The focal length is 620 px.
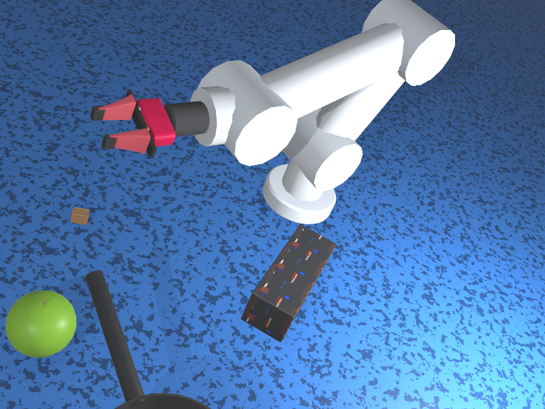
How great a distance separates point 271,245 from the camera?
1.07m

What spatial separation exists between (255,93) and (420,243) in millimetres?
529

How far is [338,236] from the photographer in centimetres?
114.8

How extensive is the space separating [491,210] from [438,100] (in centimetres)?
45.2

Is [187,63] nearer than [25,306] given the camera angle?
No

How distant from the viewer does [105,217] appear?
1005mm

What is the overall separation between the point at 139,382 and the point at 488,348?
24.68 inches

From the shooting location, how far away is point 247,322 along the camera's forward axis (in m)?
0.93

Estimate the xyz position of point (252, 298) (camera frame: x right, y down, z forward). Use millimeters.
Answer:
(-29, 137, 900)

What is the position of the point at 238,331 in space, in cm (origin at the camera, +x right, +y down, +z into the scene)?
(-5.0, 18.9, 91.6)

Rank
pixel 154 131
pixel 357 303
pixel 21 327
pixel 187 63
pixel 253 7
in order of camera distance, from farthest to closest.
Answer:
1. pixel 253 7
2. pixel 187 63
3. pixel 357 303
4. pixel 154 131
5. pixel 21 327

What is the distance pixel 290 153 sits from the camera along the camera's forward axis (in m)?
1.10

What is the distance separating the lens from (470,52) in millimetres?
2050

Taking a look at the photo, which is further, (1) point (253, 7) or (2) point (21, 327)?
(1) point (253, 7)

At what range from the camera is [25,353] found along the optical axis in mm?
757

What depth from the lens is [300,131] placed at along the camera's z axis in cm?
107.5

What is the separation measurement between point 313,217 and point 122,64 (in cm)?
57.0
